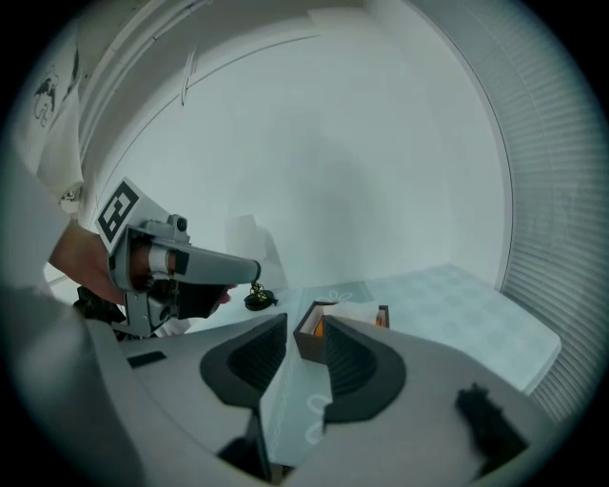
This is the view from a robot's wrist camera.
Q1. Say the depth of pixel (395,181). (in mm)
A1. About 514 mm.

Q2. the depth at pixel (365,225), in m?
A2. About 0.570 m.

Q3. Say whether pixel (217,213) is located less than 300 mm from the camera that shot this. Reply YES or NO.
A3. NO.

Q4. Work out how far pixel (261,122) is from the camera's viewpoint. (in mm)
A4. About 523 mm.

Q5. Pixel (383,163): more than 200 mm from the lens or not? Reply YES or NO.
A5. YES.

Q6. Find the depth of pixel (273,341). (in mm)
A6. About 85 mm.

